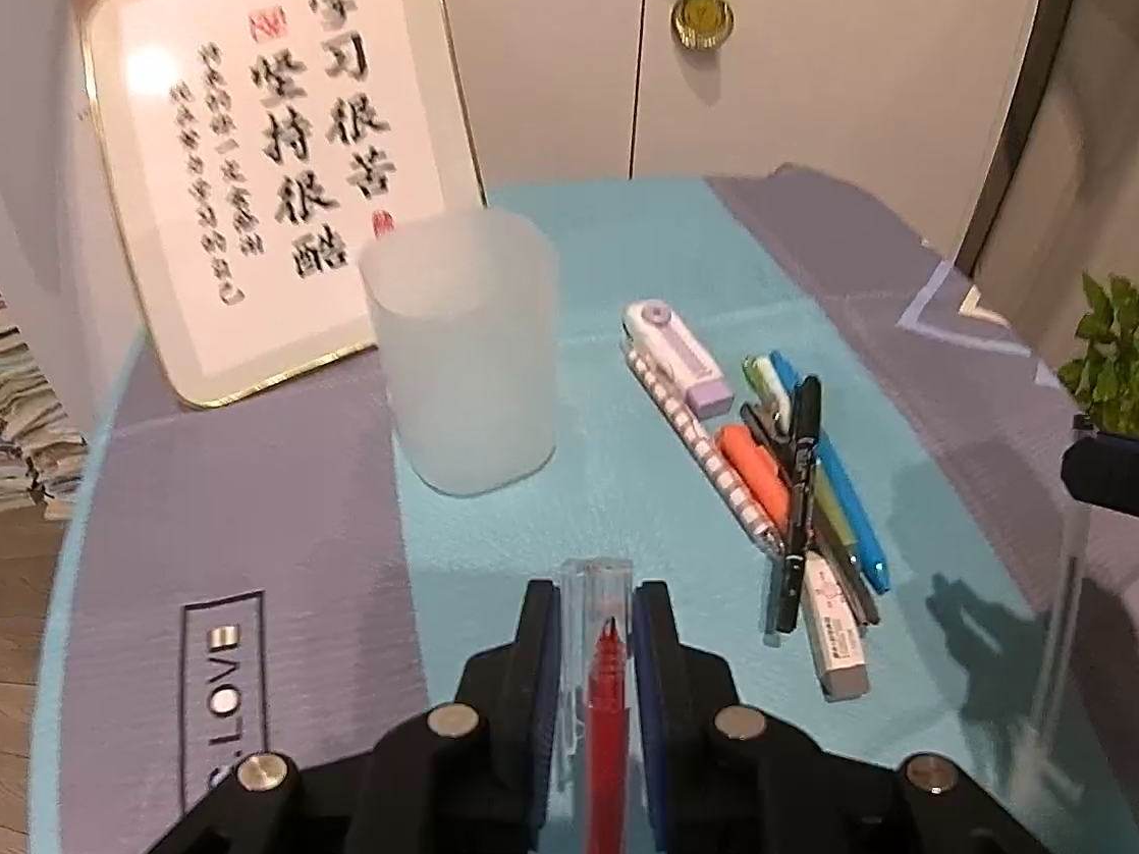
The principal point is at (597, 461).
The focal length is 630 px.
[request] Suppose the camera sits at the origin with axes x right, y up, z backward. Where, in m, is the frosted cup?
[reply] (-0.048, 0.053, -0.201)
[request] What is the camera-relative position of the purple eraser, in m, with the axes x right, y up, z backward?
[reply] (0.050, 0.022, -0.291)
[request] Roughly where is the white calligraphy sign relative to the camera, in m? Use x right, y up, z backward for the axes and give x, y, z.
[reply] (-0.164, 0.179, -0.242)
